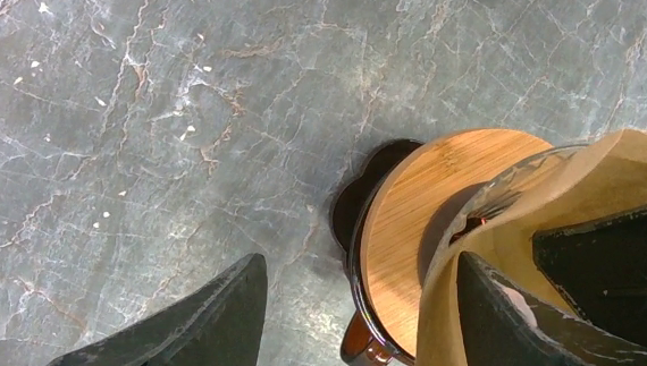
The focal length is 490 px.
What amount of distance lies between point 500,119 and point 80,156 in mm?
227

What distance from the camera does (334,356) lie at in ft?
0.933

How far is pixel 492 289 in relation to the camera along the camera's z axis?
10.6cm

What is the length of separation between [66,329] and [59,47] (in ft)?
0.463

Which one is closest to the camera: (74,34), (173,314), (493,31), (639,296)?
(173,314)

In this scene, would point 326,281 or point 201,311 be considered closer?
point 201,311

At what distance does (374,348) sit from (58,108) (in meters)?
0.188

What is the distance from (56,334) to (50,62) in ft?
0.448

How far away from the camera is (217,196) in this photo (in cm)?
26.5

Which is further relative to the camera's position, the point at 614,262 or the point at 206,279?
the point at 206,279

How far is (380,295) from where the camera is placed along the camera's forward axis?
0.183m

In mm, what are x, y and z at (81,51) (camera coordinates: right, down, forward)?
(-115, -63, 247)

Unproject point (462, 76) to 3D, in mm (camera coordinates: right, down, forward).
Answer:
(80, -61, 276)

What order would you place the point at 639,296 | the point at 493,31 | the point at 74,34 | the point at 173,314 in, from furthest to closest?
1. the point at 493,31
2. the point at 74,34
3. the point at 639,296
4. the point at 173,314

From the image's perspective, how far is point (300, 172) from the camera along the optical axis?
0.269 metres

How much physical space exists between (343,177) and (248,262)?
0.143 m

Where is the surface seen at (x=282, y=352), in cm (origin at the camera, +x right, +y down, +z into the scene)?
(-2.3, 9.8, 28.0)

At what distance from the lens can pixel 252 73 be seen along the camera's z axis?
0.260 m

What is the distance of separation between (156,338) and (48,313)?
20.9 cm

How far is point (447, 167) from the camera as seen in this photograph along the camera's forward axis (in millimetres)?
179

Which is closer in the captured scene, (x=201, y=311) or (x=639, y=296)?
(x=201, y=311)

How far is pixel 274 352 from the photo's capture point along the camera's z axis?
0.279 m

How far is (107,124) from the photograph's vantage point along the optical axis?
25.3 cm
